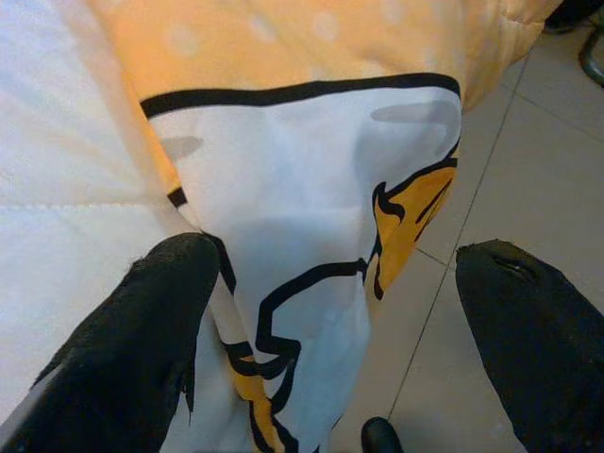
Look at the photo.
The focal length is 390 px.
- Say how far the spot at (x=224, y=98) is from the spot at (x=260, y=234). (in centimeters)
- That's roughly 4.4 cm.
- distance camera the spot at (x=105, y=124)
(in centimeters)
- It's 11.6 cm away.
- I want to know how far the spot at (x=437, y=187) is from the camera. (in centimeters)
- 23.8 cm.
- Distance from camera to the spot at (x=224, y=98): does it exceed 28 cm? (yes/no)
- No.
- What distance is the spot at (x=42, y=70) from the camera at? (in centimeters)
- The spot at (x=42, y=70) sits about 11.9 cm away.
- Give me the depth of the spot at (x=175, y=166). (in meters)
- The spot at (x=175, y=166) sits about 0.114 m away.
